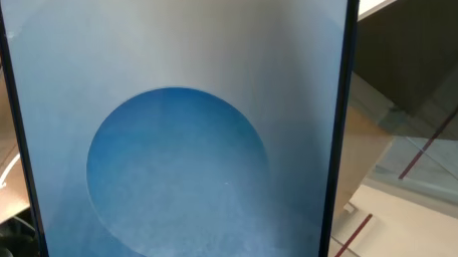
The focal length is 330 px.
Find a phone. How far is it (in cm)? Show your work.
Location: (177, 81)
Edge pixels: (23, 166), (337, 166)
Size in pixels = 337 - 23 = 314 px
Physical size ≈ 7.6 cm
Depth = focal length * physical size / size in pixels = 330 * 7.6 / 314 = 8.0 cm
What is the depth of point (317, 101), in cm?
7.3
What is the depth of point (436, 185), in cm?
261.5
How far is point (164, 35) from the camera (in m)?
0.071
